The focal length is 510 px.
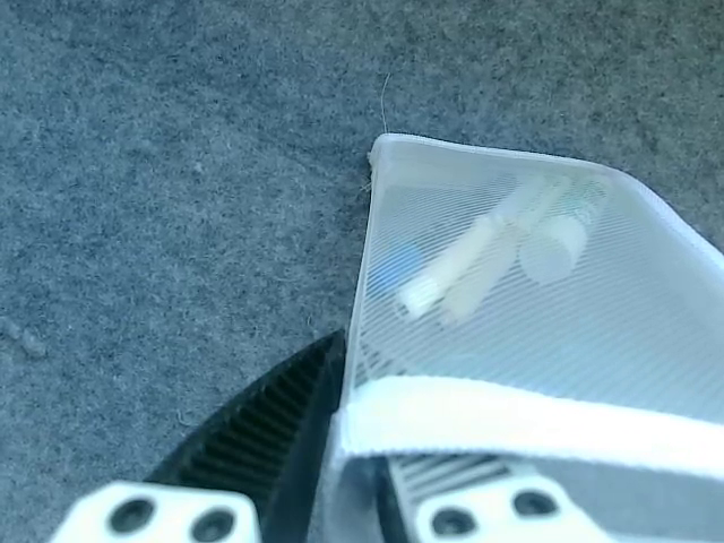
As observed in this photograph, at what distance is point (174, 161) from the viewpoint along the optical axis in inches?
10.22

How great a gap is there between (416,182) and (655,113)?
13.0 centimetres

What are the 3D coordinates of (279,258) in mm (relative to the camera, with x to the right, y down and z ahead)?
(-43, -6, 260)

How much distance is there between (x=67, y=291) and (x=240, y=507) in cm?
22.7

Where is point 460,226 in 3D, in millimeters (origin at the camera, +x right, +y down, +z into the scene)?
(46, -20, 241)

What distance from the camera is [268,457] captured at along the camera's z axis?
90 mm

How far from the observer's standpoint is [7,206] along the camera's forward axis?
257 millimetres

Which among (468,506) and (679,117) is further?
(679,117)

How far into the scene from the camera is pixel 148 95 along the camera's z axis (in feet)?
0.852

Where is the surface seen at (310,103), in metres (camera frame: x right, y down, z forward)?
(-0.027, -0.085, 0.261)

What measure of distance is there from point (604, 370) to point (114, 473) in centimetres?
23.7

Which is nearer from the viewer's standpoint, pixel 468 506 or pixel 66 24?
pixel 468 506

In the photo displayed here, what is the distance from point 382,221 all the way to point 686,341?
0.148 m

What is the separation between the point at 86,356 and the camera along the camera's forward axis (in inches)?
10.12

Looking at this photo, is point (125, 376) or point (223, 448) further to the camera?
point (125, 376)

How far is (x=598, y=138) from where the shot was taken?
0.262 m

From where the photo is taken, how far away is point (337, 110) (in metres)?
0.261

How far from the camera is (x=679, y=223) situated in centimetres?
25.9

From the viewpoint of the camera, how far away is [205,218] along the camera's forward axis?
26.0cm

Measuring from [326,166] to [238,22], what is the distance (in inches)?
3.38
